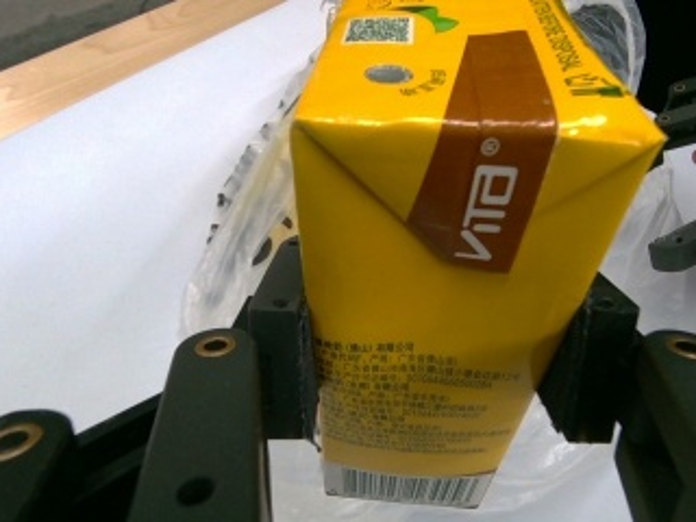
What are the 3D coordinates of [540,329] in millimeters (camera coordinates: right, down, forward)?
(32, 11, 76)

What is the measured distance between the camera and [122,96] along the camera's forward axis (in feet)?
0.992

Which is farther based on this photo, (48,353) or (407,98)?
(48,353)

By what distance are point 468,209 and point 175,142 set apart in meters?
0.263

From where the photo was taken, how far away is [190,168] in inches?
10.97

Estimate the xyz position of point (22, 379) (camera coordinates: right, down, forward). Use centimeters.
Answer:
(-13.5, 4.9, 20.2)

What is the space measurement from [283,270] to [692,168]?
40.1cm

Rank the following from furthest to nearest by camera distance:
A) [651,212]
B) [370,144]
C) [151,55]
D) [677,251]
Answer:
[151,55] → [651,212] → [677,251] → [370,144]

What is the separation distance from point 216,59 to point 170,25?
0.271 feet

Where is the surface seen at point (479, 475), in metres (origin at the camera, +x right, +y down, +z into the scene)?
(0.030, 0.049, 0.105)

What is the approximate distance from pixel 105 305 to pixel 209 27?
271mm

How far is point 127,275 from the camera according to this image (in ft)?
0.772

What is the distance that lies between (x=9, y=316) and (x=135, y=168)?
0.100m

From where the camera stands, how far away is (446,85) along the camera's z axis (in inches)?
2.45

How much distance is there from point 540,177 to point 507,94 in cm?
1.2

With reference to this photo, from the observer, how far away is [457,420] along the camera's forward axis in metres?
0.092

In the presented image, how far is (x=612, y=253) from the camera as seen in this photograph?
0.971ft

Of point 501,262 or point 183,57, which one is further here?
point 183,57

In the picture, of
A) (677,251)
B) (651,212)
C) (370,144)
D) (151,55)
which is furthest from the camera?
(151,55)

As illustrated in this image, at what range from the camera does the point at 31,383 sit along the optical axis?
0.202m

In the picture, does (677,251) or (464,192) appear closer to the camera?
(464,192)

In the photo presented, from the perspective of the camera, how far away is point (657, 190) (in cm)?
31.8

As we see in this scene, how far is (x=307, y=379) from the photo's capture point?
0.269 ft
